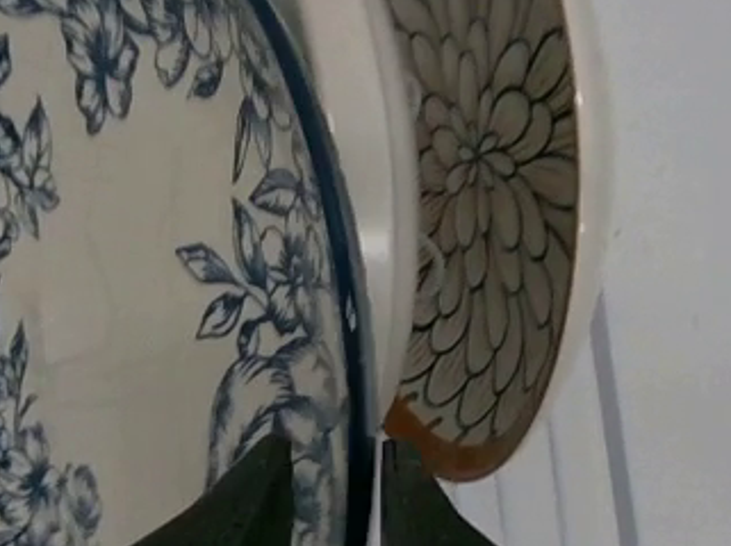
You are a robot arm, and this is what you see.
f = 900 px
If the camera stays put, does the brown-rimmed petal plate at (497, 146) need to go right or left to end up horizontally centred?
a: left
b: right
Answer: a
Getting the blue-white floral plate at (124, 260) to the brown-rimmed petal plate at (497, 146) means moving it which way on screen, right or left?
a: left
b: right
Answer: b
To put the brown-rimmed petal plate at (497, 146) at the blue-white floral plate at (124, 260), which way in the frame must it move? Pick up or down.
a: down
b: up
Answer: a
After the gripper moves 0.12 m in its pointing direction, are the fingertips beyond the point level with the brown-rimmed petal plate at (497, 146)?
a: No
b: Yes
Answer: a
